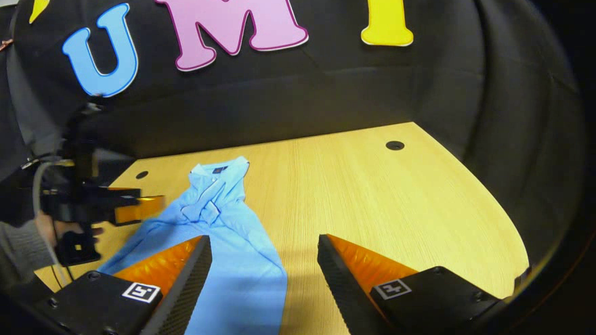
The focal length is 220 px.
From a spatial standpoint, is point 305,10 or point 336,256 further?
point 305,10

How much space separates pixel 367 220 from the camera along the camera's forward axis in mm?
358

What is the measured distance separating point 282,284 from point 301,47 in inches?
22.33

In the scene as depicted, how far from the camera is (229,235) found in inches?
14.55

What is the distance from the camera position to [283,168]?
54.7 centimetres

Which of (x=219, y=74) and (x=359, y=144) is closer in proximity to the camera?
(x=219, y=74)

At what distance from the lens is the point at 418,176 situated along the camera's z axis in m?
0.42

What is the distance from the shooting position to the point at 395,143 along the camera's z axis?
55.5 centimetres

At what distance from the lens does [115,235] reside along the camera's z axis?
0.37 m

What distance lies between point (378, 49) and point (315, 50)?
17.7cm

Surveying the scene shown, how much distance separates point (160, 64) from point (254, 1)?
1.066 ft

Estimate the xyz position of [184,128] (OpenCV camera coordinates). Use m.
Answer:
(-0.362, -0.139, 0.617)

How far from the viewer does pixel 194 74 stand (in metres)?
0.48

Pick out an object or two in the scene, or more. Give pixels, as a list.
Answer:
- grey knit sleeve (6, 246)

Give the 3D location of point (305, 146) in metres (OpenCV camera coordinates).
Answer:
(0.022, -0.069, 0.631)

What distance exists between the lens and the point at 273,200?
1.465ft

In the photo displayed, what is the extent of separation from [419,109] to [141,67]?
87.4 cm

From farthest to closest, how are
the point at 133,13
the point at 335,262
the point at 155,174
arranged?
the point at 155,174 → the point at 133,13 → the point at 335,262
